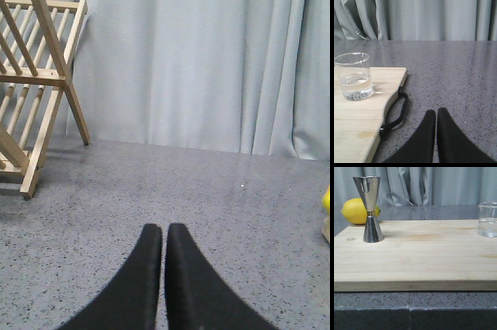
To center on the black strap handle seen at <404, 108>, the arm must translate left.
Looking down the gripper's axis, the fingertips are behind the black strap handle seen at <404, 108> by 128 millimeters.
